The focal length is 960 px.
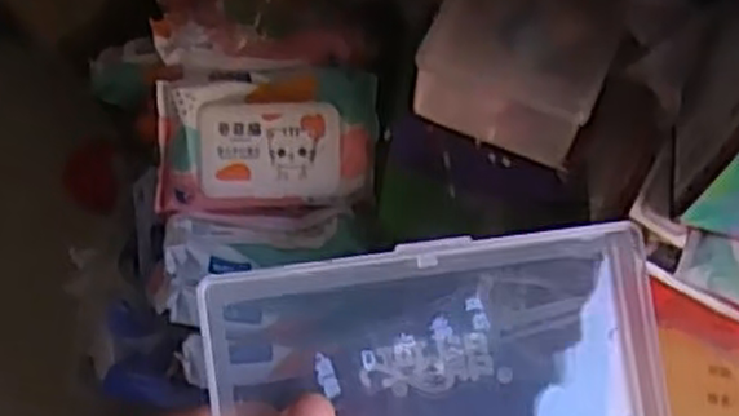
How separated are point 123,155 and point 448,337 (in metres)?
0.498

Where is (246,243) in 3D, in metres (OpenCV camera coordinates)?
(-0.085, 0.024, 0.655)

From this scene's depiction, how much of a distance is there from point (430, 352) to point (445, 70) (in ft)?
0.658

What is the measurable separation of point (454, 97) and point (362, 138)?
14.0cm

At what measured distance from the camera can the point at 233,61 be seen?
661 millimetres

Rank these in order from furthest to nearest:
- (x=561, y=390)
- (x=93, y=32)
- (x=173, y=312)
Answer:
(x=93, y=32) > (x=173, y=312) > (x=561, y=390)

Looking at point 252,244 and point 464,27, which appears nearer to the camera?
point 464,27

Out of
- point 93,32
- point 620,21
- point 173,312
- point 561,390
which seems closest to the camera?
point 620,21

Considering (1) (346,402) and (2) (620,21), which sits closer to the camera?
(2) (620,21)

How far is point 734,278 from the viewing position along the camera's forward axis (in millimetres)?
465

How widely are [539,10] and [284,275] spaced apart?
0.822 ft

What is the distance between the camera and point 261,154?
25.27 inches

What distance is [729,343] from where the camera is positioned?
51.6 centimetres

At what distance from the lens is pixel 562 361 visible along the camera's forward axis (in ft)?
1.830

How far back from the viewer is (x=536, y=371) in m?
0.560

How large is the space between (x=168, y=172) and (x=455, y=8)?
234mm

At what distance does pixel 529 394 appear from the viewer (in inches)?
21.99

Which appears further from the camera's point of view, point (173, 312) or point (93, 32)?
point (93, 32)

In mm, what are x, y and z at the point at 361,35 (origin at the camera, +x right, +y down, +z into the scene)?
(-6, -120, 677)

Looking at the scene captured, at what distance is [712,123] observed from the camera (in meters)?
0.463

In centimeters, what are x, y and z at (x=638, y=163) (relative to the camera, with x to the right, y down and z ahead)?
(13.7, -2.2, 50.4)

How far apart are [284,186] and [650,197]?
0.250m

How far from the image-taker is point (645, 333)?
1.278 feet
